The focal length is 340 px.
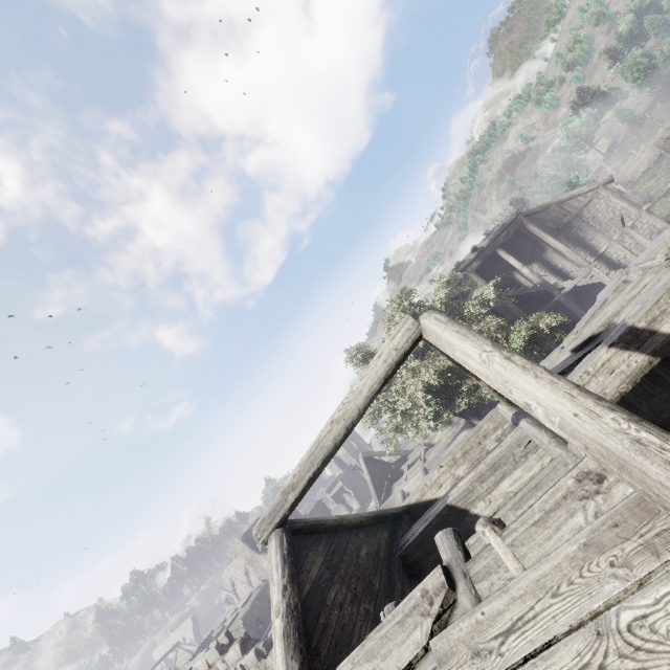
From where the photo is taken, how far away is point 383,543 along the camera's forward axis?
26.1ft

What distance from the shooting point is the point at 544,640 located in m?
2.31

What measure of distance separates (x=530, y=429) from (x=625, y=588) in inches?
197

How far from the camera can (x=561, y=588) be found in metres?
2.45

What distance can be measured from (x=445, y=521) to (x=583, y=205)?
24.1 meters

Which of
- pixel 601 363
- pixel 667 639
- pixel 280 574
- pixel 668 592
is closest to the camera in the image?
pixel 667 639

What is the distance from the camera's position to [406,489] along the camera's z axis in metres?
23.5

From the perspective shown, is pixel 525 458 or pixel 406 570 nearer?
pixel 525 458

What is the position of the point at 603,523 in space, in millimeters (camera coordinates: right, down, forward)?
(2046, 1440, 2553)

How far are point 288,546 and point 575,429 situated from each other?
16.7 ft

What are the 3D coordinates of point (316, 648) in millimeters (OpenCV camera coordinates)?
(-260, 4449, 4754)

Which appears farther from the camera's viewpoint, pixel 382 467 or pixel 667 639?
pixel 382 467

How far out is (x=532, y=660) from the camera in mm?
2283

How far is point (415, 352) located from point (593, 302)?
1375 cm

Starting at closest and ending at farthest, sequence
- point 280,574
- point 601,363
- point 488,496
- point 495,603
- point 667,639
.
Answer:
1. point 667,639
2. point 495,603
3. point 280,574
4. point 601,363
5. point 488,496

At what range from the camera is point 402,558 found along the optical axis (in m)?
7.56

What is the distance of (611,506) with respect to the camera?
2.60 metres

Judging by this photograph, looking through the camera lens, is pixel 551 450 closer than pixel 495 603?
No

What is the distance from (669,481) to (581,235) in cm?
2590

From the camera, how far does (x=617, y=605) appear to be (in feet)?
7.16

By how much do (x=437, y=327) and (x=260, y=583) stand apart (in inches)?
1640

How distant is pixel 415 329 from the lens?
5316 millimetres

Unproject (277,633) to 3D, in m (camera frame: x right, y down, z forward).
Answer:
(-0.79, 4.13, 4.62)
